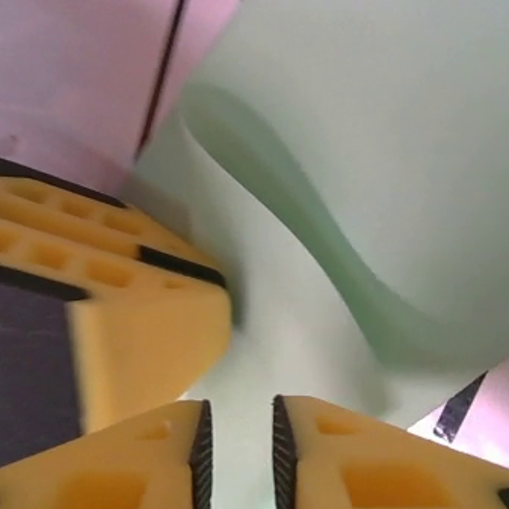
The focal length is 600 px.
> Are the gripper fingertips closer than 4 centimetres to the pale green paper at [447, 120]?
no
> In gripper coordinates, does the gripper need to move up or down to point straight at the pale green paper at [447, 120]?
up
